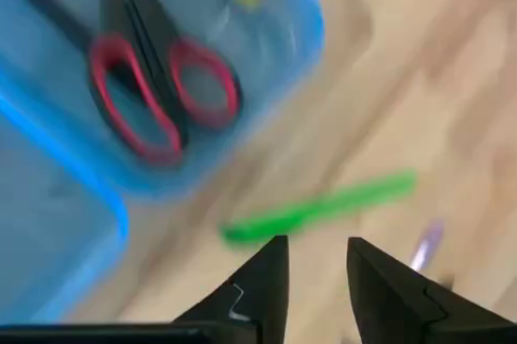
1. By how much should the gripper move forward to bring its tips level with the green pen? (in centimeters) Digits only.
12.3
